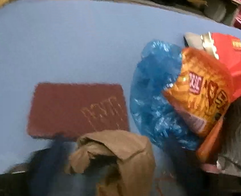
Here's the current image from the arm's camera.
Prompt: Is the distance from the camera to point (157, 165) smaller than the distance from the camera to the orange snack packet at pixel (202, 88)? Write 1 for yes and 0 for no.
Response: 0

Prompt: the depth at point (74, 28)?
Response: 10.0 inches.

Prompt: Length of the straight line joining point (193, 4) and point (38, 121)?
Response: 42.0 inches.

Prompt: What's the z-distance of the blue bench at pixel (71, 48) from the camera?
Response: 8.6 inches.

